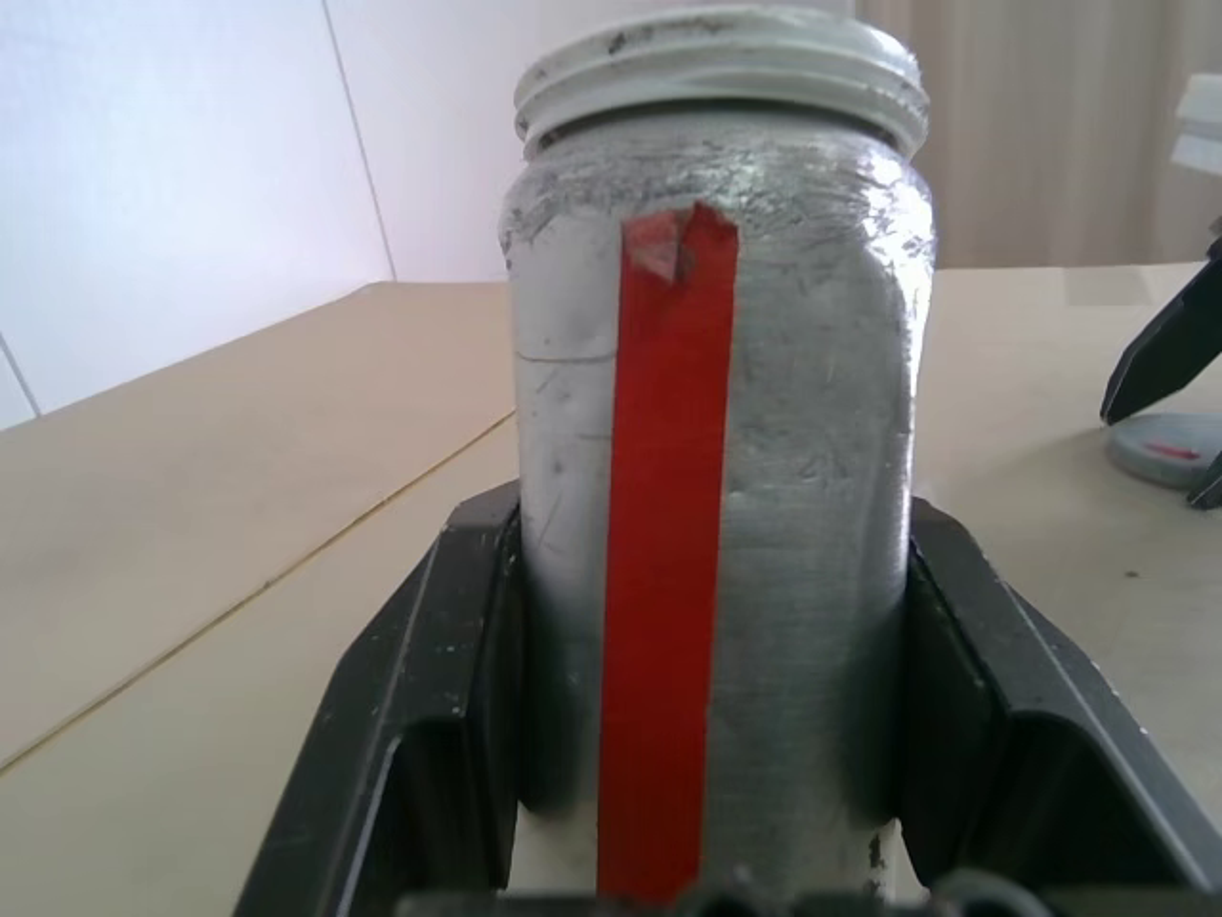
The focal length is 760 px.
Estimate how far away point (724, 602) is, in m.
0.063
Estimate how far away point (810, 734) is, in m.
0.067
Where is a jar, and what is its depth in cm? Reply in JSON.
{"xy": [716, 478], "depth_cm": 6.1}
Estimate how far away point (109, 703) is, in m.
0.249
